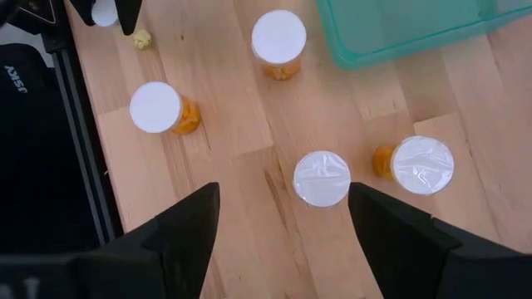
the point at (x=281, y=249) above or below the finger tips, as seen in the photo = below
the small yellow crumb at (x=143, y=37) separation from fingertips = 27 cm
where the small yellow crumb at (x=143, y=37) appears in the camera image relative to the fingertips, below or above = above
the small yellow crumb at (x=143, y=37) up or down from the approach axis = up
